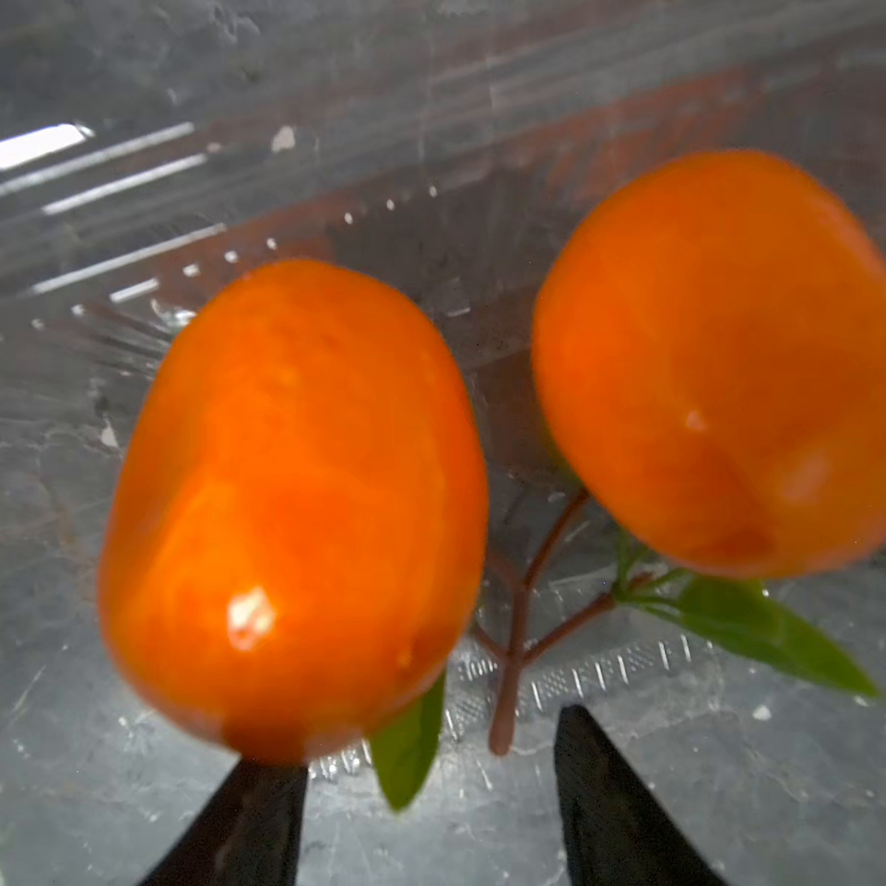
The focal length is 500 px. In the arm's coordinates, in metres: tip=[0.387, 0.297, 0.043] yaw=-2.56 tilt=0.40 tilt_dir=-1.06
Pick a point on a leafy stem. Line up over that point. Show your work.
Leafy stem: pixel (507, 699)
Going straight down, the gripper lands at: (439, 653)
Gap right in the image ≈ 0.018 m
Gap up in the image ≈ -0.012 m
Image right, in the arm's axes = (cos(yaw), sin(yaw)) = (cos(-2.56), sin(-2.56)) = (-0.836, -0.549)
Image up, in the arm's axes = (-sin(yaw), cos(yaw)) = (0.549, -0.836)
Move = gap right * image right + gap up * image up = 0.018 * (-0.836, -0.549) + (-0.012) * (0.549, -0.836) = (-0.022, 0.000) m
New position = tip + move = (0.387, 0.297) + (-0.022, 0.000) = (0.365, 0.297) m
Length of the move = sqrt((-0.022)^2 + 0.000^2) = 0.022 m
Lined up before the move (within 0.02 m)? 0.022 >= 0.02, so no
